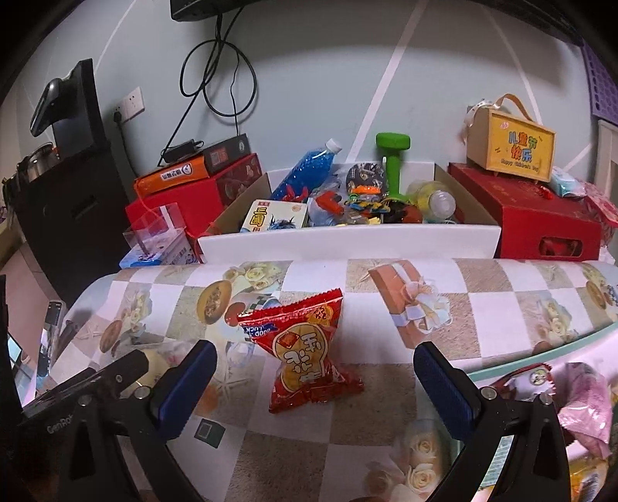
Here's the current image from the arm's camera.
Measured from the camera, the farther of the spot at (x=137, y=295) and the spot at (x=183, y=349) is the spot at (x=137, y=295).
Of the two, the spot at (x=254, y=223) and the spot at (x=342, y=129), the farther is the spot at (x=342, y=129).
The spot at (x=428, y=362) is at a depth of 8.9 cm.
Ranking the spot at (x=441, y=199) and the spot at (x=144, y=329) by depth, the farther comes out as the spot at (x=441, y=199).
